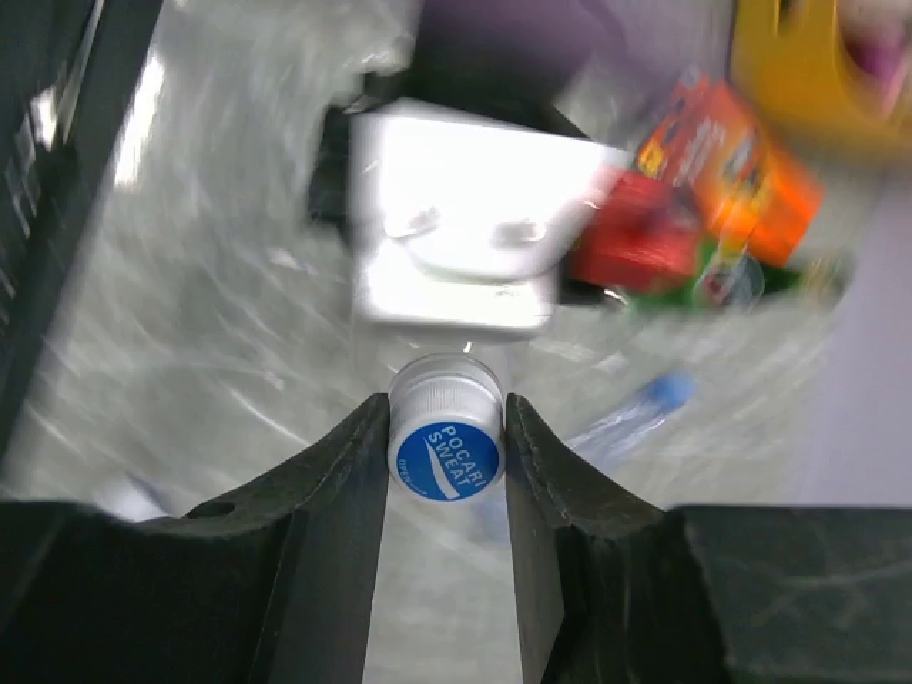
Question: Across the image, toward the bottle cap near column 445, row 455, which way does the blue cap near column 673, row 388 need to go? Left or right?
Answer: left

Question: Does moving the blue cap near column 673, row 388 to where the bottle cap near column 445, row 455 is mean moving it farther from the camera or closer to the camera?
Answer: closer

